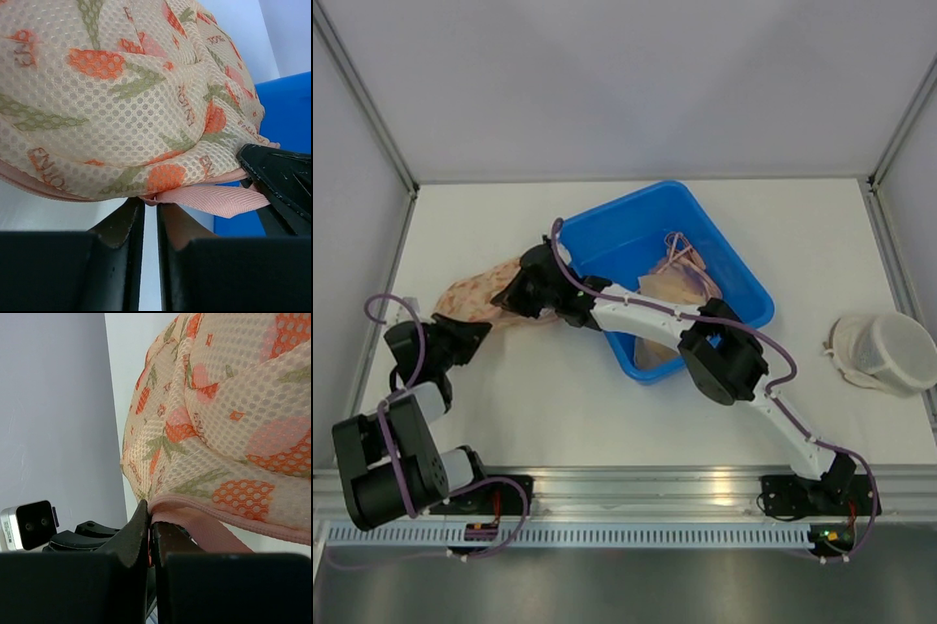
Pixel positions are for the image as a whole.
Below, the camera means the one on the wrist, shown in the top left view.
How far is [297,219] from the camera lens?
132 millimetres

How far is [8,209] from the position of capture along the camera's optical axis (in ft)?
0.472

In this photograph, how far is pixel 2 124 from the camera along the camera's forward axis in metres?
0.077

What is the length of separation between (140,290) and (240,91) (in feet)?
0.661

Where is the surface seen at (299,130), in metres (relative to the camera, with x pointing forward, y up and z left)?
(0.266, 0.027, -0.154)

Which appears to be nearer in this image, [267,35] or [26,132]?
[26,132]

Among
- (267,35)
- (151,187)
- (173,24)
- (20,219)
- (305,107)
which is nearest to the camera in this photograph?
(151,187)

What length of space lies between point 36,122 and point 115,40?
1.65 inches

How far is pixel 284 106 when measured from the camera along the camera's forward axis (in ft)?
0.939

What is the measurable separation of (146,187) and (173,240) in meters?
0.037

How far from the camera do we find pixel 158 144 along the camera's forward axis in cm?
10.6

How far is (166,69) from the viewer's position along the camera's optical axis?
0.345ft

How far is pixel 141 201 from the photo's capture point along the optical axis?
4.48 inches

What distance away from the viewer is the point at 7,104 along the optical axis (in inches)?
3.11

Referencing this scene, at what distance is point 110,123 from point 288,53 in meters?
0.625

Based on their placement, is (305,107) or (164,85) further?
(305,107)

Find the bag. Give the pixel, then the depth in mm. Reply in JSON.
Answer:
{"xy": [102, 97], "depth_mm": 89}

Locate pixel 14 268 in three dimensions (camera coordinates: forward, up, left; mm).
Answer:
(29, -14, 17)
